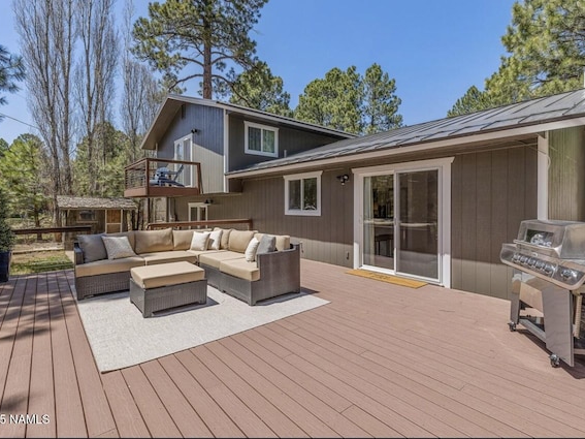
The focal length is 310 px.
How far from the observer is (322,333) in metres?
3.30

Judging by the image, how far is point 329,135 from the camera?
12.6 m

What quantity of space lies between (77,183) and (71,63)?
5439mm

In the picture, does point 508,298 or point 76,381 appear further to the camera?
point 508,298

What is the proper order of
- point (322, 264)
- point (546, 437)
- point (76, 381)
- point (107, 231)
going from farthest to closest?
1. point (107, 231)
2. point (322, 264)
3. point (76, 381)
4. point (546, 437)

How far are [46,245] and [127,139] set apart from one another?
7.10 m

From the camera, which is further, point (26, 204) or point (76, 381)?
point (26, 204)

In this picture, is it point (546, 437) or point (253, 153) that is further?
point (253, 153)

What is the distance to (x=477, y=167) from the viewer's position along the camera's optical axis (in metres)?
4.63

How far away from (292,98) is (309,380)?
1897cm

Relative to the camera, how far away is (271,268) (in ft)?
14.5

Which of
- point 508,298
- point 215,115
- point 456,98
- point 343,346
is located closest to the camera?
point 343,346

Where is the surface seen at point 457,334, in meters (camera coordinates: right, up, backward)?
(1.75, -1.21, -3.22)

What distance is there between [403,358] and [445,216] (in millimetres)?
3066

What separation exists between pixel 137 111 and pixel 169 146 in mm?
6237

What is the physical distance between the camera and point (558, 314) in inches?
97.4

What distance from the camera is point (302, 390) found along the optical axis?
88.5 inches

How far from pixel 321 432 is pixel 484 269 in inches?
153

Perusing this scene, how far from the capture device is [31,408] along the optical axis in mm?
2058

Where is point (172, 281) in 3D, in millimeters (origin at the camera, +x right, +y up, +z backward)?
(-1534, -795, -3969)

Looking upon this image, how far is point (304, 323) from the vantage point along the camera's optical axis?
3.57 metres

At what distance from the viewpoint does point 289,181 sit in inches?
326

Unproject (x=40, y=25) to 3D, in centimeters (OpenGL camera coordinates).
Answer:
(-1082, 834, -1341)
